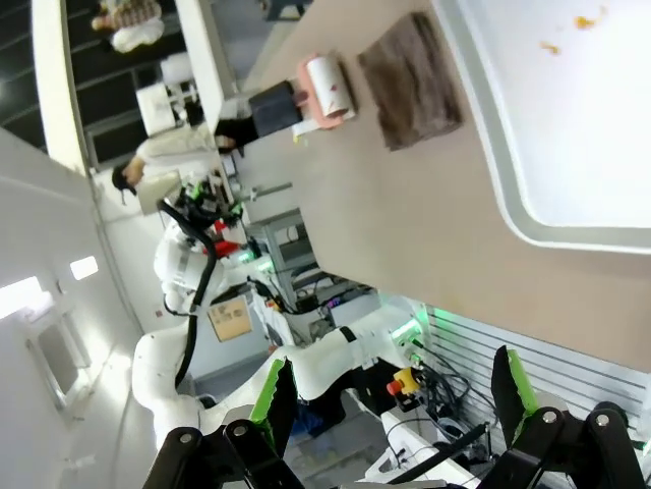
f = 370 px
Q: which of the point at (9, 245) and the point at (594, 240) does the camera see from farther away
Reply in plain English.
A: The point at (9, 245) lies farther out.
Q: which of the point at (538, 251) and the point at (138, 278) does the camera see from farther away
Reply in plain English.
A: The point at (138, 278) lies farther out.
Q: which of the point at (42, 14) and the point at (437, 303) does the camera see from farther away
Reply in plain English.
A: The point at (42, 14) lies farther out.
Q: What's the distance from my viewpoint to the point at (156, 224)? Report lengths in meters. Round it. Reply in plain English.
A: Maybe 5.7 metres.
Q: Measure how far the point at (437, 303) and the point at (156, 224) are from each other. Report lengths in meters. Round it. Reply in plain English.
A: Around 5.8 metres, point to point.
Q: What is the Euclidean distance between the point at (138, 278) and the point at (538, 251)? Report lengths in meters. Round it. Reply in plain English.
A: roughly 6.2 metres
